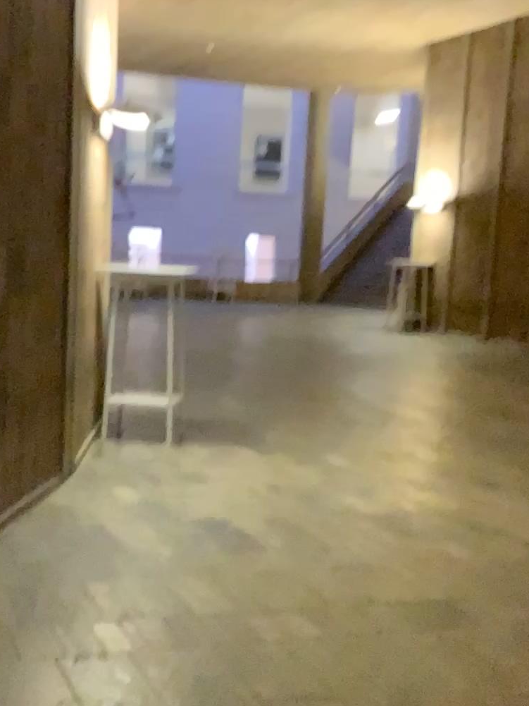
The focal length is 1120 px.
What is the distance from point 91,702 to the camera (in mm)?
3397

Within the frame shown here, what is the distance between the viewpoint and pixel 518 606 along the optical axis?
4.48 meters

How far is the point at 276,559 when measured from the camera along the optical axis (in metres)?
4.81

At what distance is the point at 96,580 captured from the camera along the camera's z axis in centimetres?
445

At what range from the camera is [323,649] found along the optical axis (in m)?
3.97
